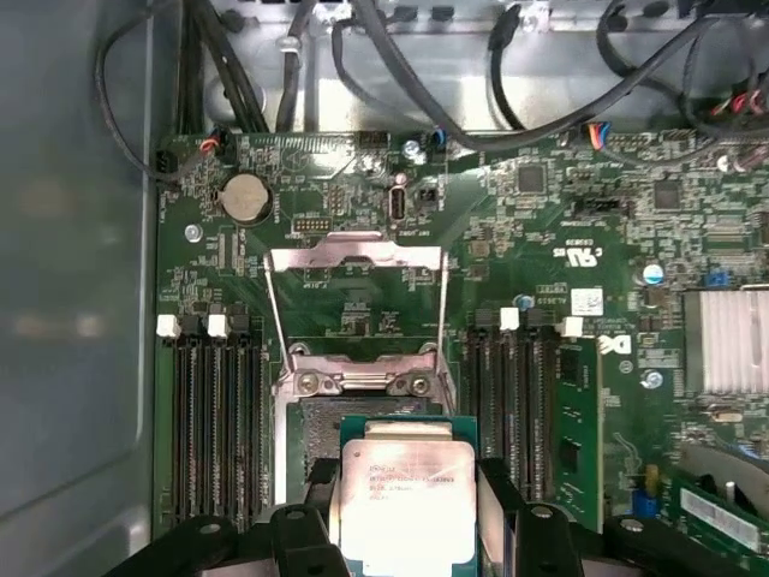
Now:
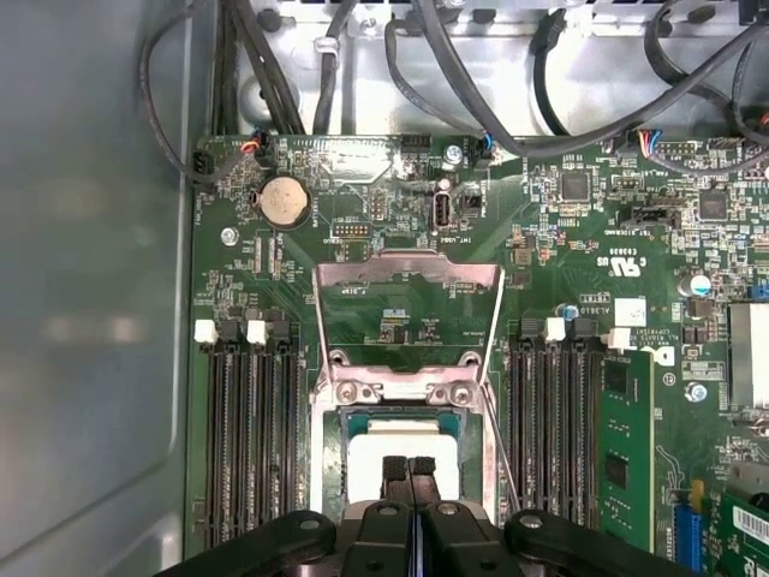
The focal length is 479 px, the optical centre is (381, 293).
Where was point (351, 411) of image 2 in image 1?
[313, 403]
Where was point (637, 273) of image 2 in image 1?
[593, 263]
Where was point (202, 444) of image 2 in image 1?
[168, 436]
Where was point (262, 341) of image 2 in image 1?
[223, 335]
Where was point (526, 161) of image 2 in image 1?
[483, 155]
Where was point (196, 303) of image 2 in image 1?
[161, 299]
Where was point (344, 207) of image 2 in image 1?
[304, 203]
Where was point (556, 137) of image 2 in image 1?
[511, 131]
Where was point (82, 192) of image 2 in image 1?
[32, 190]
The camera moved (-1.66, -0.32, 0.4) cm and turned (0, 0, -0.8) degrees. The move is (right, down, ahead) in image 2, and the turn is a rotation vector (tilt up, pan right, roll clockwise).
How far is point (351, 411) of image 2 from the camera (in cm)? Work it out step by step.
Same point in image 1: (313, 403)
Lens distortion: small
Without the rotation = (313, 403) rotated by (0, 0, 0.8) degrees = (311, 402)
Shift in x = 311 - 351 = -40 px
Pixels from centre = 311 - 381 = -70 px
Depth = (focal length * move right - pixels from centre * move ahead) / shift = (479 * (-1.66) - (-70) * 0.4) / (-40) = (-795.14 - (-28)) / (-40) = -767.14 / (-40) = 19.2 cm
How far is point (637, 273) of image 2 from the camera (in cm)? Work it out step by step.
Same point in image 1: (593, 263)
Lens distortion: small
Without the rotation = (593, 263) rotated by (0, 0, 0.8) degrees = (593, 266)
Shift in x = 593 - 637 = -44 px
Pixels from centre = 593 - 381 = 212 px
Depth = (focal length * move right - pixels from centre * move ahead) / shift = (479 * (-1.66) - 212 * 0.4) / (-44) = (-795.14 - 84.8) / (-44) = -879.94 / (-44) = 20.0 cm
